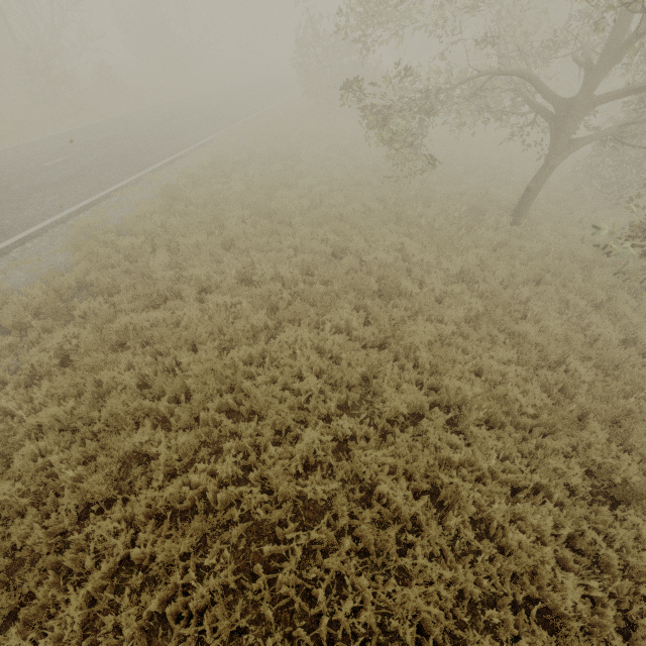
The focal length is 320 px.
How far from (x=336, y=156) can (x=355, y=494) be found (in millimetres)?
15194

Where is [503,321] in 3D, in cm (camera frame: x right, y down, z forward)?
(409, -3, 734)

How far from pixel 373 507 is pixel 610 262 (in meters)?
10.3

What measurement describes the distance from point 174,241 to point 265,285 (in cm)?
403

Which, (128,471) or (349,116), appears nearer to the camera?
(128,471)

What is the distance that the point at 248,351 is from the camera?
254 inches

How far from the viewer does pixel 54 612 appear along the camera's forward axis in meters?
3.68

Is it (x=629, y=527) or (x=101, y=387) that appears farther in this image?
(x=101, y=387)

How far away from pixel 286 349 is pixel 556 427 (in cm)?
502

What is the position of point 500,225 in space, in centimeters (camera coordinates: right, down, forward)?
(595, -327, 1084)

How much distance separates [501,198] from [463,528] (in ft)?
40.4

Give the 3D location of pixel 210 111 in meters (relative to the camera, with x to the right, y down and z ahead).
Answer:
(-7.54, -14.17, 21.64)

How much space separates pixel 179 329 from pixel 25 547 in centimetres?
397

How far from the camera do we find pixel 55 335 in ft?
19.7

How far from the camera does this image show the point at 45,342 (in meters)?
6.23

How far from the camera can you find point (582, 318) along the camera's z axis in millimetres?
7949

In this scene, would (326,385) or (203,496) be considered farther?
(326,385)

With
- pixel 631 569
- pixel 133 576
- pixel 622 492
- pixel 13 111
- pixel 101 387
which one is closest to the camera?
pixel 133 576

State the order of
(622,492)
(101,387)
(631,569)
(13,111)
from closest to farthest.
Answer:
(631,569) → (622,492) → (101,387) → (13,111)

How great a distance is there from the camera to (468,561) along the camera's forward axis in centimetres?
436

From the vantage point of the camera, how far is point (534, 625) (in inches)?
145

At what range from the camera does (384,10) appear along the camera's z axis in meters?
10.4

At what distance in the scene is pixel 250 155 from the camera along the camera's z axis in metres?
15.5
